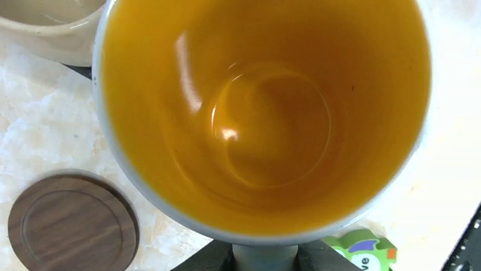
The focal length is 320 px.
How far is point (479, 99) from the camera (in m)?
0.246
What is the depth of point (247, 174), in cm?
14.6
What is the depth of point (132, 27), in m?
0.087
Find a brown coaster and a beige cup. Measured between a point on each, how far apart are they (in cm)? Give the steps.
Brown coaster: at (73, 226), depth ≈ 23.2 cm
Beige cup: at (51, 30), depth ≈ 12.5 cm
Difference in the image plane ≈ 10.9 cm
Depth difference = 23.2 − 12.5 = 10.7 cm
Straight-line distance = √(difference in the image plane² + depth difference²) = √(10.9² + 10.7²) = 15.3 cm
